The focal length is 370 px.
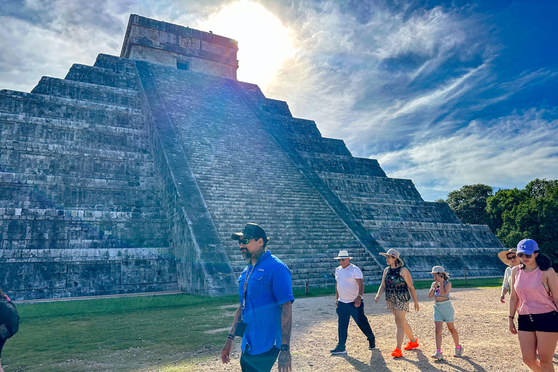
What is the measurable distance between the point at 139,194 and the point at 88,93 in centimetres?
794

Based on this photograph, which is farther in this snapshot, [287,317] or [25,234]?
[25,234]

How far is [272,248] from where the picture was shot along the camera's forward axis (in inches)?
508

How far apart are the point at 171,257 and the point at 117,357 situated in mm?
7394

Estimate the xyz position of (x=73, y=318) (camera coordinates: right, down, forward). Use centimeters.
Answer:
(-437, 281, 787)

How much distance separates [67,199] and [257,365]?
42.4 ft

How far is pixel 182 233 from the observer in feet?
40.5

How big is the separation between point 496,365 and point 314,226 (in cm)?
1019

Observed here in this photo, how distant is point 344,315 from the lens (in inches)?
222

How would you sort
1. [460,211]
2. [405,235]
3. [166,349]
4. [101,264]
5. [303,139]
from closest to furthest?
[166,349]
[101,264]
[405,235]
[303,139]
[460,211]

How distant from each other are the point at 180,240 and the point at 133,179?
4.36m

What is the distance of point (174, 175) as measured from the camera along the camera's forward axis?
45.8 feet

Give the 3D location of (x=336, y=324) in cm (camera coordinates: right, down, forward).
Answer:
(111, 270, 724)

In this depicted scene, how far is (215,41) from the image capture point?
29.4 metres

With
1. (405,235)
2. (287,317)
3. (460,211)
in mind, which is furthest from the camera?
(460,211)

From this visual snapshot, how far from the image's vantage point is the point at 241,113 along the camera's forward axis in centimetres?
2280

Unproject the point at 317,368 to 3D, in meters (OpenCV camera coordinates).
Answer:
(0.50, 2.37, 4.83)

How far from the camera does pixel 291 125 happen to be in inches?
989

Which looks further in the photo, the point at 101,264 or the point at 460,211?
the point at 460,211

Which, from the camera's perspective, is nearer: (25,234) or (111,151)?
(25,234)

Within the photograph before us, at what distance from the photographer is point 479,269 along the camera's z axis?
18578 millimetres

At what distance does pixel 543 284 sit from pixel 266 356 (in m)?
3.09

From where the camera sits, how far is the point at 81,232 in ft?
40.6
